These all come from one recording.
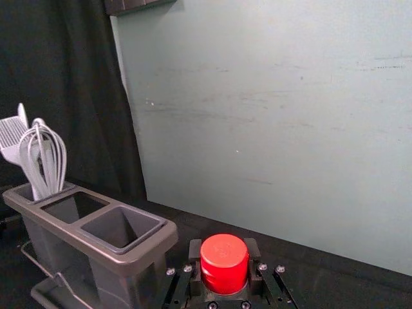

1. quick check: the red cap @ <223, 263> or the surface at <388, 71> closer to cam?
The red cap @ <223, 263>
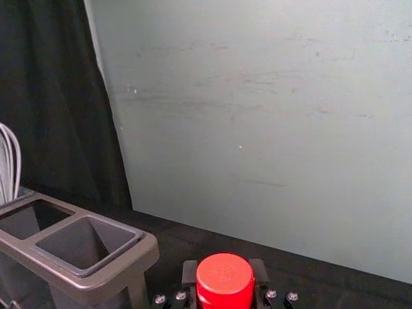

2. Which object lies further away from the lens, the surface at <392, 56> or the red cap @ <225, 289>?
The surface at <392, 56>
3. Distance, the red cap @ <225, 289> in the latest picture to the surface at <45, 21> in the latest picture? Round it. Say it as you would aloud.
Ninety centimetres
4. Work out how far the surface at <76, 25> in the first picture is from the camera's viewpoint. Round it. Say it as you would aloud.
Seventy-nine centimetres
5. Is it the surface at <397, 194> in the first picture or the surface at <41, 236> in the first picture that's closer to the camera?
The surface at <41, 236> in the first picture
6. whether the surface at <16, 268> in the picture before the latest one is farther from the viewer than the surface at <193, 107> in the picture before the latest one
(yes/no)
No
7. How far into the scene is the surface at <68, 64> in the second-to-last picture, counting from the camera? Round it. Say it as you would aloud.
Eighty-one centimetres
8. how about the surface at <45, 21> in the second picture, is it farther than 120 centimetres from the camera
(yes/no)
No
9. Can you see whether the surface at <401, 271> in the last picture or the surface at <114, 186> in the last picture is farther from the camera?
The surface at <114, 186> in the last picture
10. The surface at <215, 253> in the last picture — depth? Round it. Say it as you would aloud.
Forty-four centimetres
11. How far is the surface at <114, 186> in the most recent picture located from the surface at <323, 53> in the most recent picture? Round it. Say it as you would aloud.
Seventy-two centimetres
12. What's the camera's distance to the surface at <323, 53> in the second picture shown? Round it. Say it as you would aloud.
Sixty centimetres
